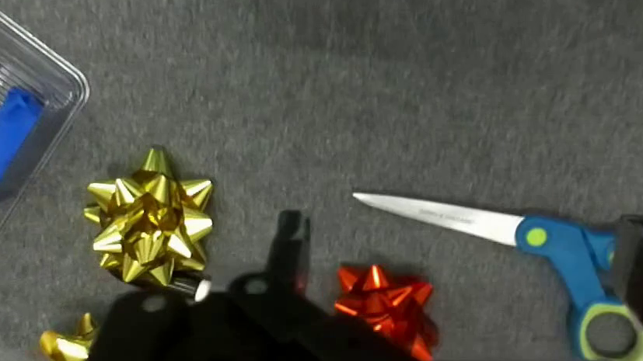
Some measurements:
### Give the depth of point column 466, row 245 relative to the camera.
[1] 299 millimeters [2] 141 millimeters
[1]

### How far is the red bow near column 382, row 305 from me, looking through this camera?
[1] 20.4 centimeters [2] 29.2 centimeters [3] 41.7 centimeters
[2]

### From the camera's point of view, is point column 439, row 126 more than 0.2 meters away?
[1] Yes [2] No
[1]

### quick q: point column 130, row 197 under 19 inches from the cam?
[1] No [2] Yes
[2]

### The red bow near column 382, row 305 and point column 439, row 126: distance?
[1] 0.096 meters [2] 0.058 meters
[1]

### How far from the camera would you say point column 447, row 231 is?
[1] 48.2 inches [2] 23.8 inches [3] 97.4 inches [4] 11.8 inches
[4]

